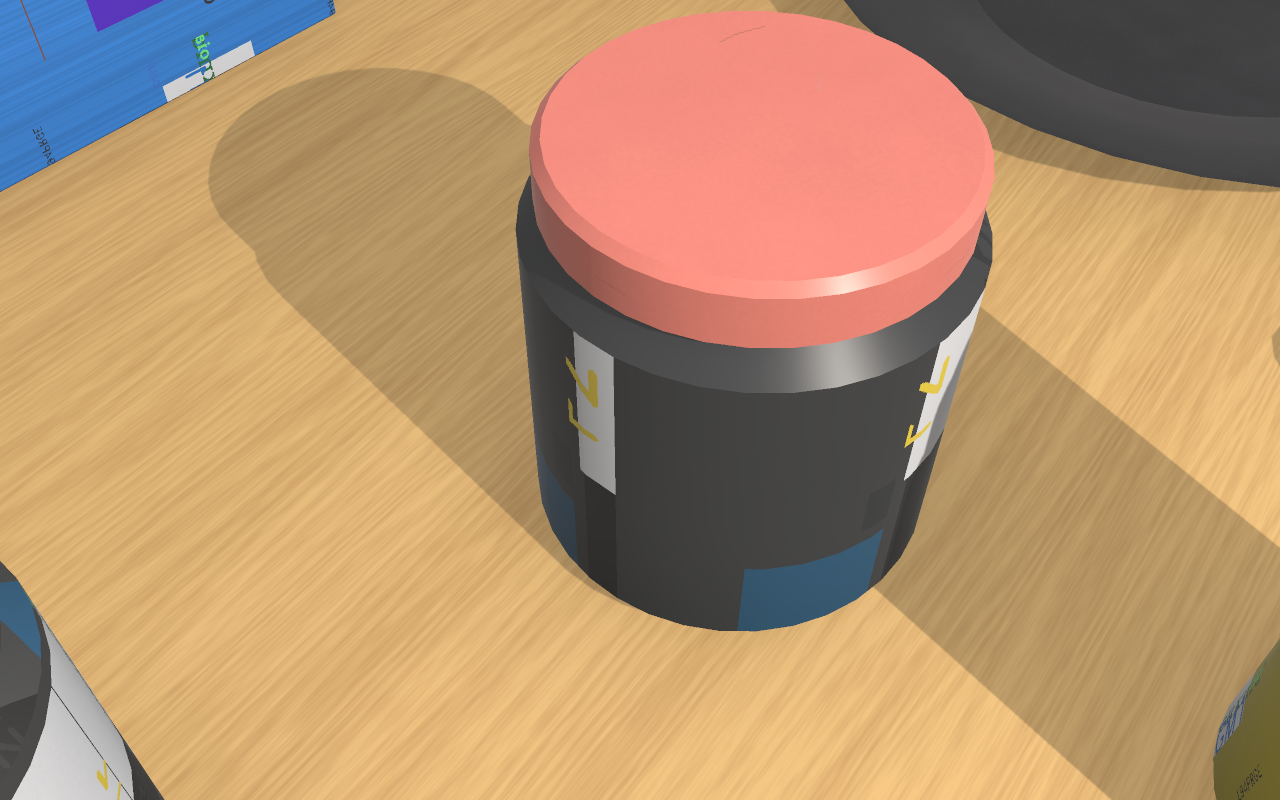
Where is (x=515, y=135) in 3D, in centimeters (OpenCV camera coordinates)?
(-3.9, -8.2, 38.4)

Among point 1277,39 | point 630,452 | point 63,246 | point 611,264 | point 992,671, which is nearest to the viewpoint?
point 611,264

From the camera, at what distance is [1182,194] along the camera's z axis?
1.202ft

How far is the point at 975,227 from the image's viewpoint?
0.208 m

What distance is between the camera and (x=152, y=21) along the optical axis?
37.5cm

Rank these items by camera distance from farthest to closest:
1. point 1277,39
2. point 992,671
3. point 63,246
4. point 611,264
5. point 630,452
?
1. point 1277,39
2. point 63,246
3. point 992,671
4. point 630,452
5. point 611,264

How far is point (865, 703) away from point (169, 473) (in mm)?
169

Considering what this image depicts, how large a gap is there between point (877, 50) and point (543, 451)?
0.104m

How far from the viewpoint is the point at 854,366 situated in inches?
8.10

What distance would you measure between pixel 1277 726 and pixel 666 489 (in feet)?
0.372

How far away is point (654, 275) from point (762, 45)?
66 mm

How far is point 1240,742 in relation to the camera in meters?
0.229

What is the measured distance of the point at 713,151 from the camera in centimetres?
21.5

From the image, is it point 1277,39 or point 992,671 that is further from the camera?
point 1277,39

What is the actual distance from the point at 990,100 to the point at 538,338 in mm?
195

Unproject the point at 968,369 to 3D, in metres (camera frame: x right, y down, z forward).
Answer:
(0.085, -0.008, 0.319)

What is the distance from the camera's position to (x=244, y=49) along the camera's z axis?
40.6 centimetres

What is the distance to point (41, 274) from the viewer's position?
13.42 inches

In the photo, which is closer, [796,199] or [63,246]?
[796,199]

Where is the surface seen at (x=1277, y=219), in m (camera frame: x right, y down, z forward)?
(0.185, -0.052, 0.359)

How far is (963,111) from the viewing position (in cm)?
22.3

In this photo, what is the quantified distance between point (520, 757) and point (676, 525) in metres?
0.058

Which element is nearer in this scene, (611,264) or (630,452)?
(611,264)
